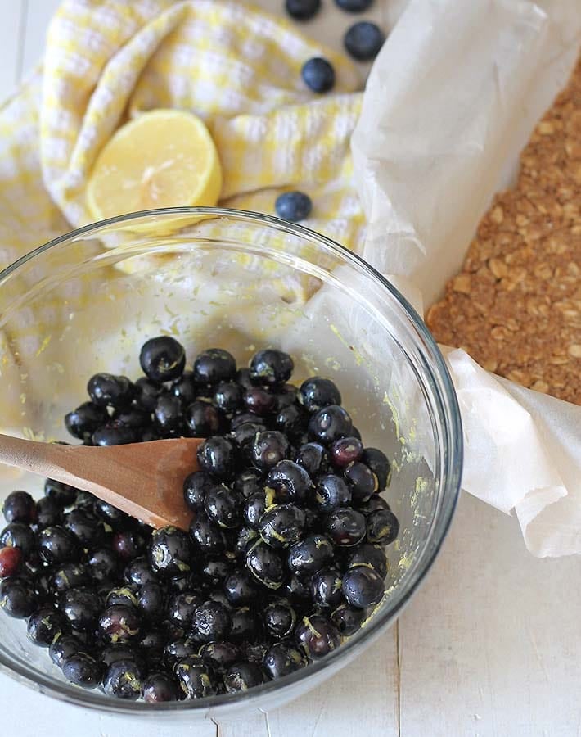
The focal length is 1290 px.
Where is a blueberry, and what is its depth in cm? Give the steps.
Position in the image: (170, 551)
Endpoints: (167, 526), (173, 575)
Size in the image = sqrt((173 - 167)^2 + (575 - 526)^2) = 49 px
True size ≈ 1.6 cm
Distance = focal length * true size / size in the image = 1290 * 1.6 / 49 = 42.1 cm
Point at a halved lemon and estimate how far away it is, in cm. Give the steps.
Position in the image: (155, 166)
Endpoints: (87, 189), (214, 145)
Size in the image = sqrt((214 - 87)^2 + (189 - 145)^2) = 134 px
True size ≈ 5.4 cm
Distance = focal length * true size / size in the image = 1290 * 5.4 / 134 = 52.0 cm
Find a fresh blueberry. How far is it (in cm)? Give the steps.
Position in the image: (162, 359)
Endpoints: (162, 335), (163, 382)
Size in the image = sqrt((163 - 162)^2 + (382 - 335)^2) = 47 px
True size ≈ 1.7 cm
Distance = focal length * true size / size in the image = 1290 * 1.7 / 47 = 46.7 cm
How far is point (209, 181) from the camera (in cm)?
50.3
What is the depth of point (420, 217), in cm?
47.5
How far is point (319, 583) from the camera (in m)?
0.404
